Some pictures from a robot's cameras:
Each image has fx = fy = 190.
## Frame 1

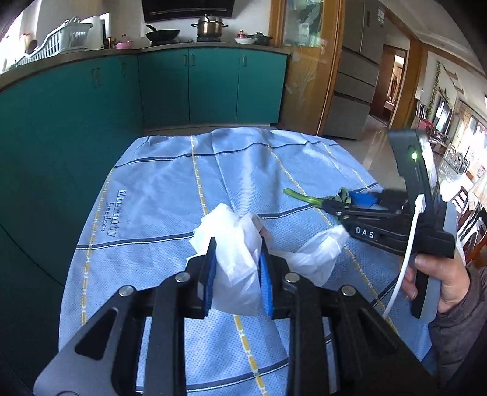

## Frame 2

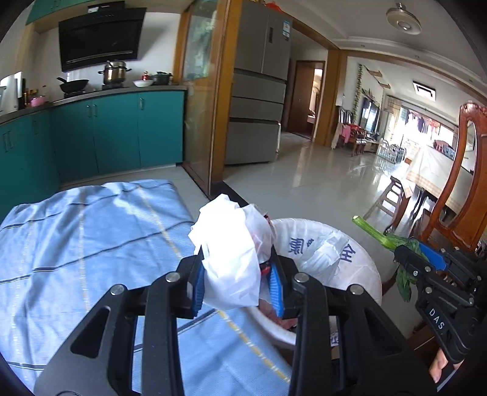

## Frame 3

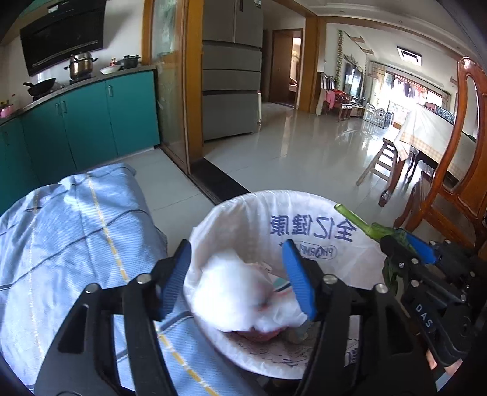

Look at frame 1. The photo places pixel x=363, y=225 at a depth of 0.139 meters.
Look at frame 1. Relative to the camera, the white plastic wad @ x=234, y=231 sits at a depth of 0.112 meters.
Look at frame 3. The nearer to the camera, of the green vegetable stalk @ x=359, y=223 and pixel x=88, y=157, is the green vegetable stalk @ x=359, y=223.
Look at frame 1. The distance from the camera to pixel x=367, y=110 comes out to 1.555 meters.
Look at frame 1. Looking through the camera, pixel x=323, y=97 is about 1.032 meters away.
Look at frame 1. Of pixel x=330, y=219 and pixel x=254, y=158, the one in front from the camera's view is pixel x=330, y=219.
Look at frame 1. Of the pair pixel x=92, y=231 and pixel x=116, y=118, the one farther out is pixel x=116, y=118.
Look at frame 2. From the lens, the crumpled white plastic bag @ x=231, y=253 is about 0.096 meters away.
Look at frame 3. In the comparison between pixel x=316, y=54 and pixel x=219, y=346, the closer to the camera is pixel x=219, y=346.
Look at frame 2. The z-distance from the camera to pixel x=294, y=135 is 4.260 meters.
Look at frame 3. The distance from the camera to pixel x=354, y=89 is 4.099 meters.
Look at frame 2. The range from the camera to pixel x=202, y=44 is 1.116 meters.
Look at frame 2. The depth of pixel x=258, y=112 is 1.774 meters.
